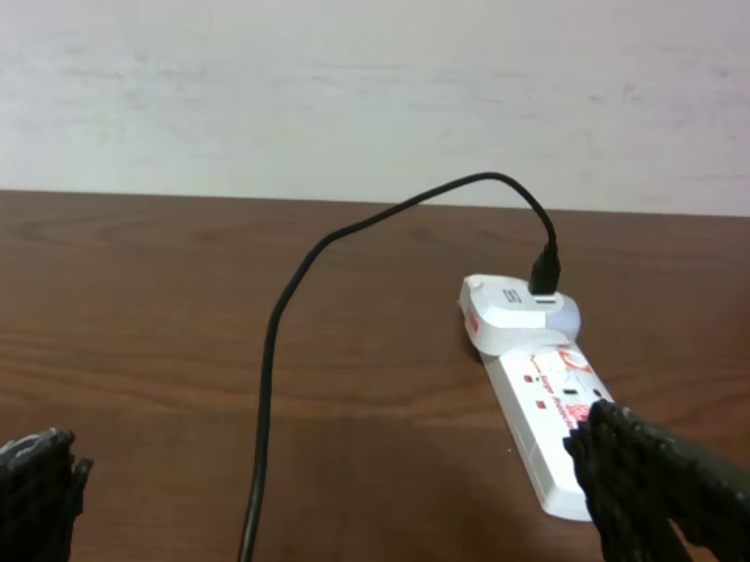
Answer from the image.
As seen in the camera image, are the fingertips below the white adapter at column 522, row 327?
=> Yes
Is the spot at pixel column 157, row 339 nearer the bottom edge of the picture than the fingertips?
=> No
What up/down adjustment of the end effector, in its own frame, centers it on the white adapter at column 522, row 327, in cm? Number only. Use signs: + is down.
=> 9.2
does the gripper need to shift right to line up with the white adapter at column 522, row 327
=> Yes
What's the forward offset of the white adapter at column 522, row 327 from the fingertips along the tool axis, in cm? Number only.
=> 21.2
